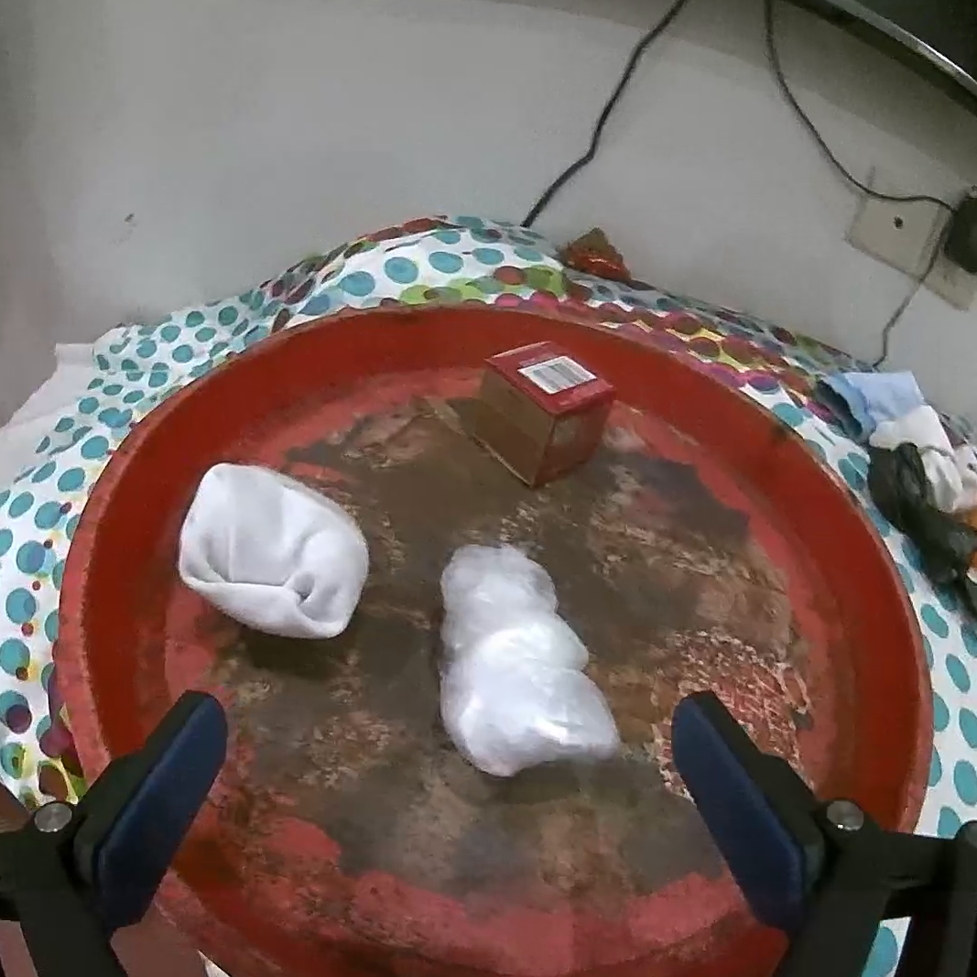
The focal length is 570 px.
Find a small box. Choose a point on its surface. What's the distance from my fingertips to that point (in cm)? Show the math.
Where the fingertips would meet: pixel (447, 685), depth ≈ 13.1 cm
Small box: pixel (548, 416), depth ≈ 22.3 cm
Ahead = object depth − fingertip depth = 22.3 − 13.1 = 9.2 cm
Right of the fingertips ≈ 4.0 cm
Down from the fingertips ≈ -8.4 cm
Distance = √(ahead² + right² + down²) = √(9.2² + 4.0² + (-8.4)²) = 13.1 cm
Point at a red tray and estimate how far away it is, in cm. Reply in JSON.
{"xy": [900, 613], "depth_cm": 18.0}
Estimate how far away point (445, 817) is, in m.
0.153
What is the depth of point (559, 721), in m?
0.136
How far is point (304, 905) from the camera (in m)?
0.129
